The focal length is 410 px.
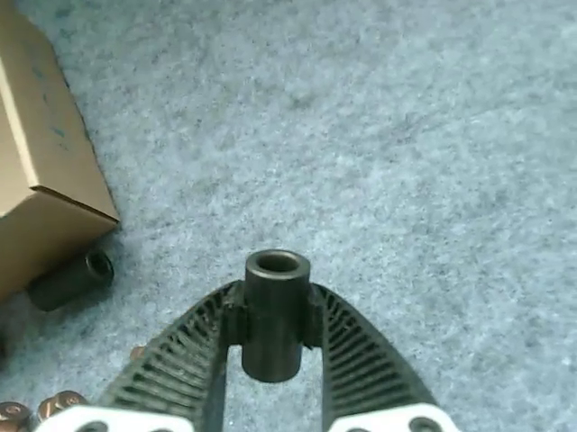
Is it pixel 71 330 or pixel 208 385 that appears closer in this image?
pixel 208 385

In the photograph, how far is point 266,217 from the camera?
0.186 meters

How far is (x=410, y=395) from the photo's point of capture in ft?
0.268

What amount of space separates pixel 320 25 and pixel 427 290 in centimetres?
14.2

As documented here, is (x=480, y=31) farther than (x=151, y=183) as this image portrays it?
No

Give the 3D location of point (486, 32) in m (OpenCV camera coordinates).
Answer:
(0.085, -0.083, 0.185)

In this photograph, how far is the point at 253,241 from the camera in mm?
184

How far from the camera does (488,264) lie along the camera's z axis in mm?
158

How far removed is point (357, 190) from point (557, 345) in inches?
3.70

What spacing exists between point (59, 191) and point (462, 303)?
168 mm

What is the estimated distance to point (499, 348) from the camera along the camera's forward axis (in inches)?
5.87

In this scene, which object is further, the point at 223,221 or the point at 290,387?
the point at 223,221

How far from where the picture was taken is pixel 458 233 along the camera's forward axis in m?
0.163

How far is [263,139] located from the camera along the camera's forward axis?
198 millimetres

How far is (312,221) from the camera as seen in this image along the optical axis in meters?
0.180

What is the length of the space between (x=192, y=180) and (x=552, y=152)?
159 millimetres

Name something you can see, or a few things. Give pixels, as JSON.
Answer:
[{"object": "dark sleeve", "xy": [275, 271]}]

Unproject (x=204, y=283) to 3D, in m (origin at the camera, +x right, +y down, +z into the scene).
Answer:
(-0.043, 0.031, 0.185)
